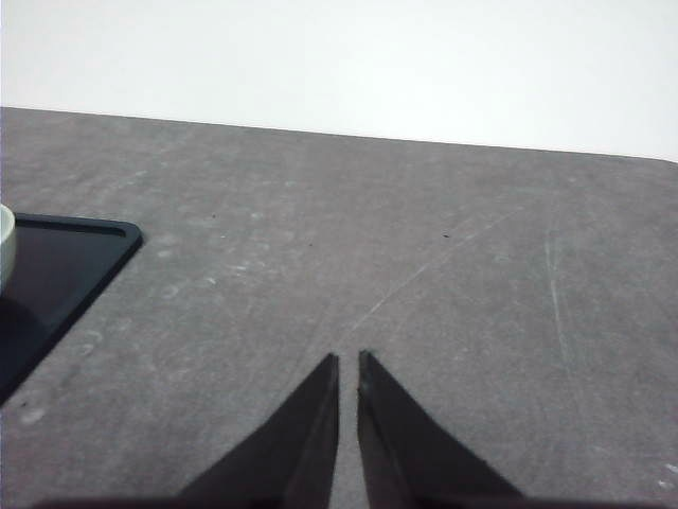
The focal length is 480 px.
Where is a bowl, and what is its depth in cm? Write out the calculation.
Position in the image: (7, 232)
Opposite edges: (7, 208), (7, 281)
Size in pixels = 281 − 208 = 73 px
True size ≈ 4.7 cm
Depth = focal length × true size ÷ size in pixels = 480 × 4.7 ÷ 73 = 30.9 cm
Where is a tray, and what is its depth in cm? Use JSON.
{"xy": [69, 257], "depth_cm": 38.2}
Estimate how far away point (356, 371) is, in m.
0.301
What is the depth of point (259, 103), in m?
0.696
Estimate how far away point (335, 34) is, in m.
0.640
